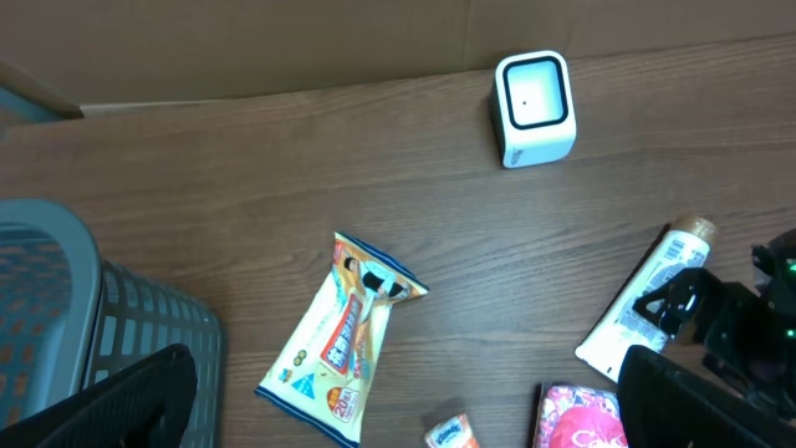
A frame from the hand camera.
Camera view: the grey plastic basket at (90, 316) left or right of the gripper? Left
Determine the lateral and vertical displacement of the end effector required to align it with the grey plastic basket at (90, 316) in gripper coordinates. Left: 7.6 in; down: 3.5 in
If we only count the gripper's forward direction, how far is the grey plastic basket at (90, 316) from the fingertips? 5.0 in
